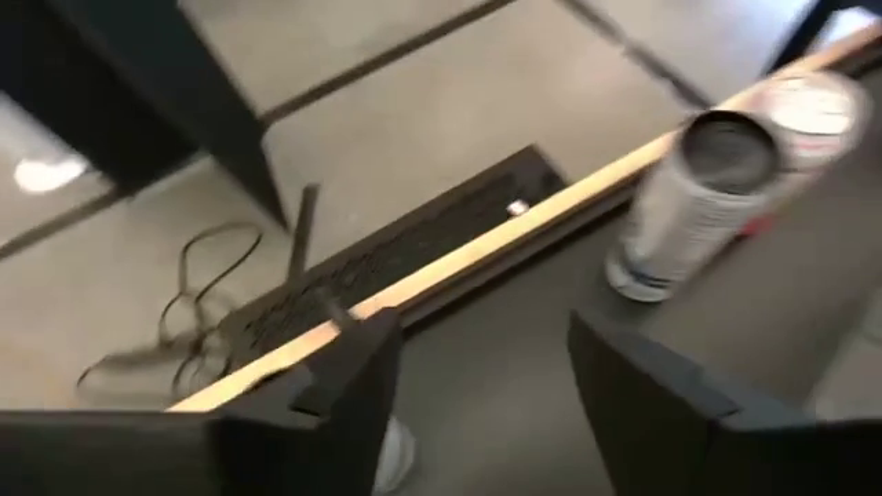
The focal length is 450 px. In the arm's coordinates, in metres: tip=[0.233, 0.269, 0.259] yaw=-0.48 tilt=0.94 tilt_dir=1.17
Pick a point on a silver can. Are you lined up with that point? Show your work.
Silver can: at (703, 193)
Spot straight below the gripper: (501, 473)
Offset right in the picture ≈ 0.116 m
Offset up in the picture ≈ 0.110 m
Picture right, in the arm's axes = (cos(yaw), sin(yaw)) = (cos(-0.48), sin(-0.48)) = (0.887, -0.462)
Picture up, in the arm's axes = (-sin(yaw), cos(yaw)) = (0.462, 0.887)
Move = offset right × picture right + offset up × picture up = 0.116 × (0.887, -0.462) + 0.110 × (0.462, 0.887) = (0.154, 0.044) m
New position = tip + move = (0.233, 0.269) + (0.154, 0.044) = (0.387, 0.313) m
Length of the move = √(0.154² + 0.044²) = 0.160 m
Lined up (within 0.02 m)? 0.160 ≥ 0.02, so no
